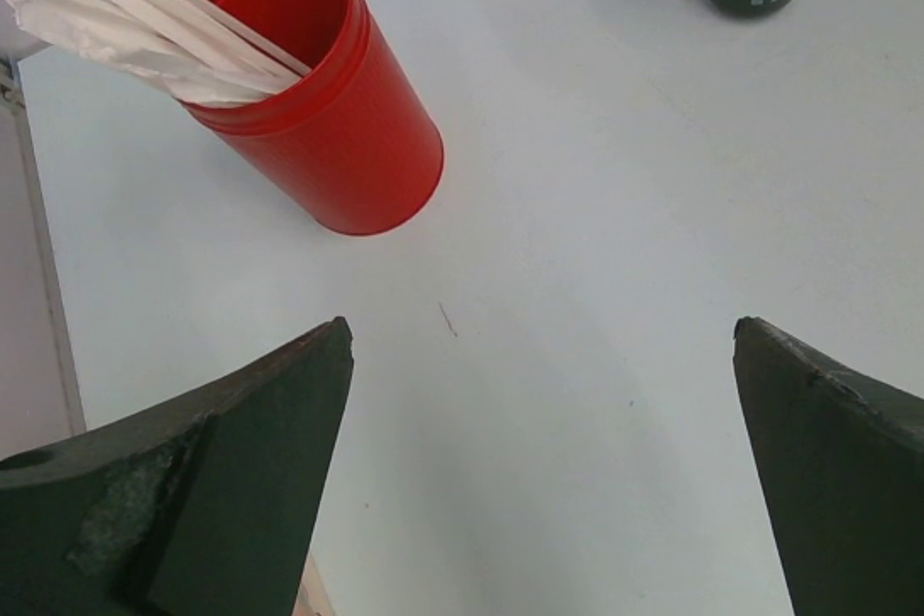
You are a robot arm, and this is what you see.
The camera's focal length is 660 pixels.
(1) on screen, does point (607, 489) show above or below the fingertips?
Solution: Point (607, 489) appears below the fingertips in the picture.
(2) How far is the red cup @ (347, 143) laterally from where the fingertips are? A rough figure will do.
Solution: Approximately 104mm to the left.
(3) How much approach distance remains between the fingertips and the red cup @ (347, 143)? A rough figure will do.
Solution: 191mm ahead.
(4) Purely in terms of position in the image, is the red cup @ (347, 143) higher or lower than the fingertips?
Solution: The red cup @ (347, 143) is higher in the image.
